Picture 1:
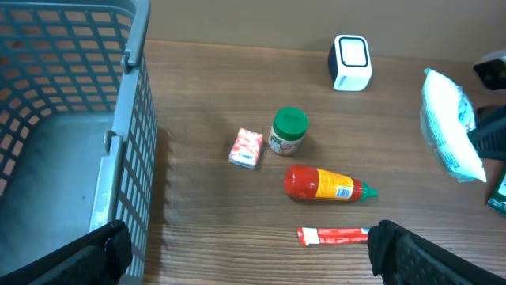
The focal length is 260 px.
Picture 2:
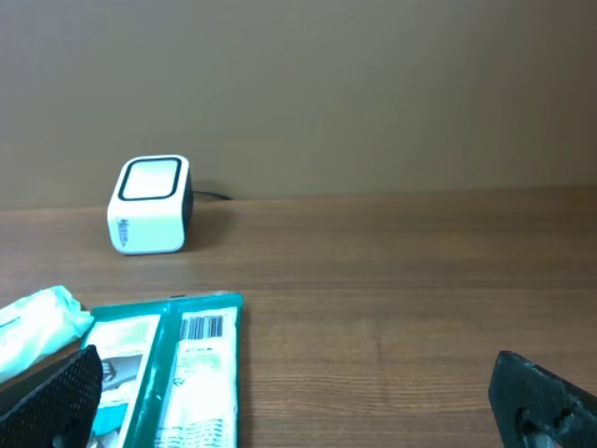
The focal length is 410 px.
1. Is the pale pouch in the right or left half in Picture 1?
right
